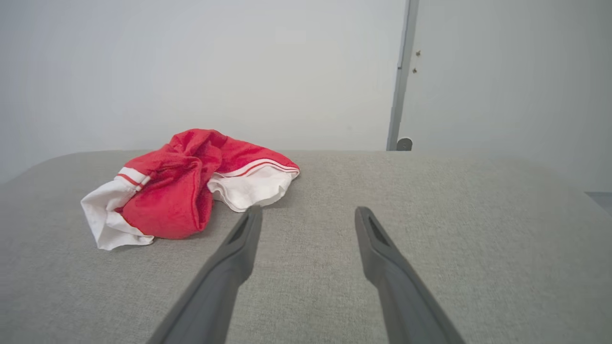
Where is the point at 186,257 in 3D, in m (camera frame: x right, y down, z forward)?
(-0.128, 0.093, 0.254)

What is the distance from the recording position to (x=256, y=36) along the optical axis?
54.4 cm

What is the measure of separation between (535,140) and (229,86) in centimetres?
87.2

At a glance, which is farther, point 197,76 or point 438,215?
point 197,76

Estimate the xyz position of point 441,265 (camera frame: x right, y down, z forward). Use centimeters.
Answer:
(13.3, 9.2, 22.7)

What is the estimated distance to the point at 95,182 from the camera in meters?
0.40

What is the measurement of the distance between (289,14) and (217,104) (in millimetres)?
294

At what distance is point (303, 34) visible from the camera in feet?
1.75

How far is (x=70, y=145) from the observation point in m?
0.79

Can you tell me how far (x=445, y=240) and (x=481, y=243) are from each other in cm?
3.5

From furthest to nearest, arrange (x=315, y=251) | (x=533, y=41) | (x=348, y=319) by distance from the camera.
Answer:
(x=533, y=41) → (x=315, y=251) → (x=348, y=319)

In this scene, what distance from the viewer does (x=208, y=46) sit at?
1.868ft

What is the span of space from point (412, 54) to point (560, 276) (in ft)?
1.81

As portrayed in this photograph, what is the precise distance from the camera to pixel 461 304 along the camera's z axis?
0.20 metres

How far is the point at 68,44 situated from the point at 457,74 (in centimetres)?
103.5

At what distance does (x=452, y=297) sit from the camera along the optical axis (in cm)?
20.2

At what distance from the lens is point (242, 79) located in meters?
0.60

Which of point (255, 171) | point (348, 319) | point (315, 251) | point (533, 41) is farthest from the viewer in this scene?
point (533, 41)

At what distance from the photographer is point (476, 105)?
633mm

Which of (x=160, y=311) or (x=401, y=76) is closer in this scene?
(x=160, y=311)

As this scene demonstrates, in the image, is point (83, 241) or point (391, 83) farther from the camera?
point (391, 83)

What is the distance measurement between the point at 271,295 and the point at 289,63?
1.692 feet

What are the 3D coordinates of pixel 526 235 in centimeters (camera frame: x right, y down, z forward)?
(24.1, 6.9, 24.7)
